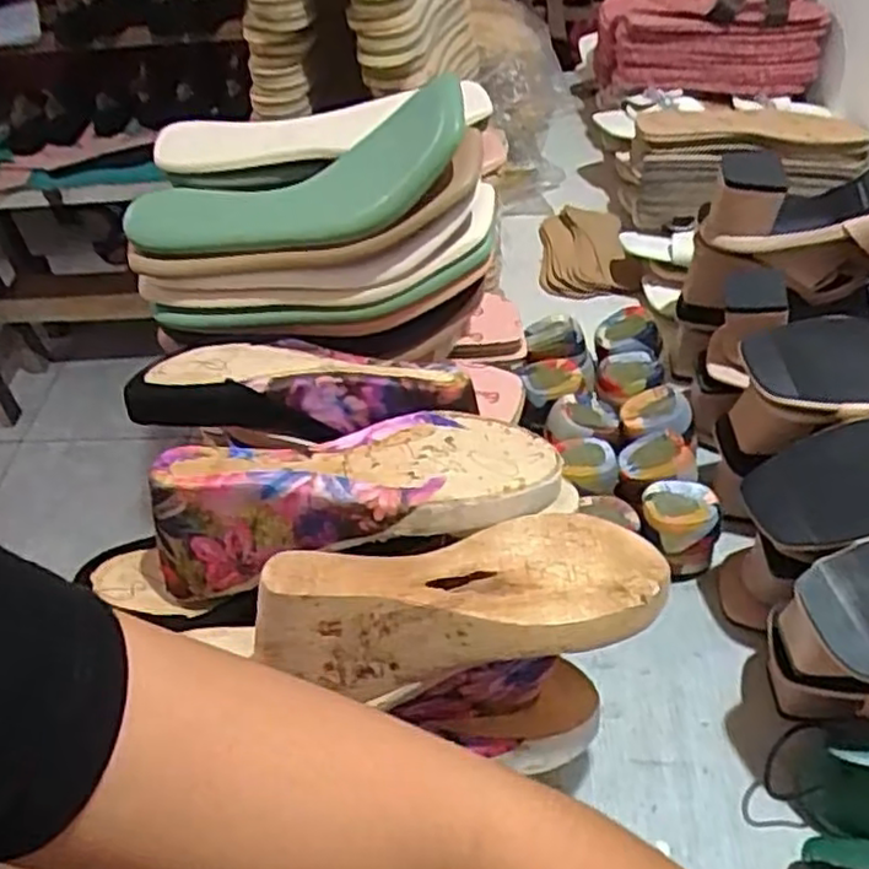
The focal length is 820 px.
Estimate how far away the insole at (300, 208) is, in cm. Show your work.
Edges: (133, 246), (464, 113)
Physical span ≈ 23.5 cm
Span in pixels = √((464 - 133)² + (246 - 113)²) = 357 px
Depth = focal length × physical span / span in pixels = 820 × 23.5 / 357 = 54.0 cm
